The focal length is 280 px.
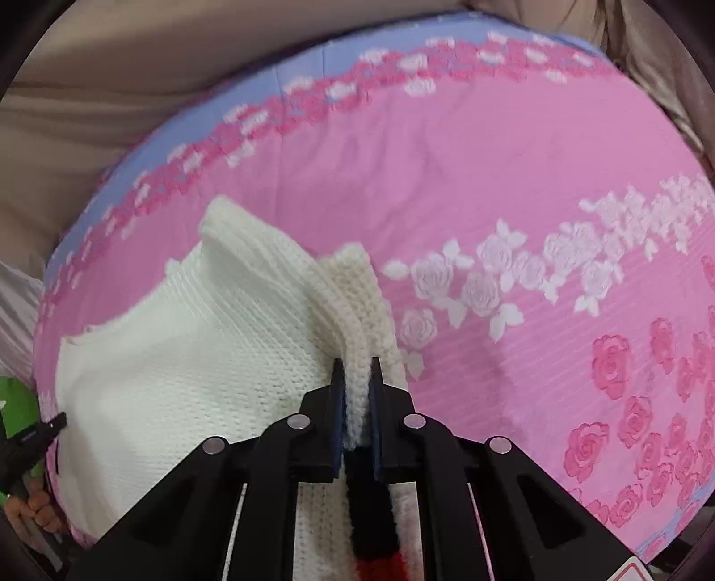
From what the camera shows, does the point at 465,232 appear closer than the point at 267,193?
Yes

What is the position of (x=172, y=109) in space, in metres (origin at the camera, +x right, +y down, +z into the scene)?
(-0.386, -0.396, 0.371)

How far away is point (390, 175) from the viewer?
170 millimetres

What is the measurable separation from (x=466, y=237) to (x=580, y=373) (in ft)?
0.325

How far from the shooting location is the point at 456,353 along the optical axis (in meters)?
0.127

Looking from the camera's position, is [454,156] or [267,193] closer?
[454,156]

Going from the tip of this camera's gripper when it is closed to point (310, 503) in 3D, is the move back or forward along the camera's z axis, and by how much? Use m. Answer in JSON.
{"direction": "back", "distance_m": 0.027}

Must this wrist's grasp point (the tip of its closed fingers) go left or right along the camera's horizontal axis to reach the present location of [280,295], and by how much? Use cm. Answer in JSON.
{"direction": "left", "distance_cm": 4.0}

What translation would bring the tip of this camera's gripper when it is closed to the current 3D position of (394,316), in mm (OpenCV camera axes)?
(17, -29, 11)

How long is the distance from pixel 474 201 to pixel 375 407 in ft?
0.429

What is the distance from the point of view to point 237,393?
136mm

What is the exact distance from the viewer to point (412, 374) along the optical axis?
0.425ft

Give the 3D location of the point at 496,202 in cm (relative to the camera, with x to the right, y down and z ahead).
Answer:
(8.3, -5.9, 14.6)

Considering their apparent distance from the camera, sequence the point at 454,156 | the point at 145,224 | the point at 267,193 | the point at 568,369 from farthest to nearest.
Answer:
the point at 145,224 > the point at 267,193 > the point at 454,156 > the point at 568,369

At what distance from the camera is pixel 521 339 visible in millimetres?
121

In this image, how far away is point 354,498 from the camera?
0.101 metres

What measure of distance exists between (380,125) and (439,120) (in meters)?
0.047

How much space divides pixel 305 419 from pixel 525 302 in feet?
0.387

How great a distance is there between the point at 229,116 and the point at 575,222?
0.380m

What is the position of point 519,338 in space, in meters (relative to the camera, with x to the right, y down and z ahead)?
(0.080, 0.019, 0.121)

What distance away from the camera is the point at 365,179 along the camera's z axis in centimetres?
17.4

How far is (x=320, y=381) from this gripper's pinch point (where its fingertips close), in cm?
2.0

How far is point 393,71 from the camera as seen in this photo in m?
0.219

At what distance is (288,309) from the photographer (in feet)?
0.434

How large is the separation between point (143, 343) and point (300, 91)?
0.300m

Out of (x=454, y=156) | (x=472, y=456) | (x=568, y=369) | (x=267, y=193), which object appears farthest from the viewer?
(x=267, y=193)
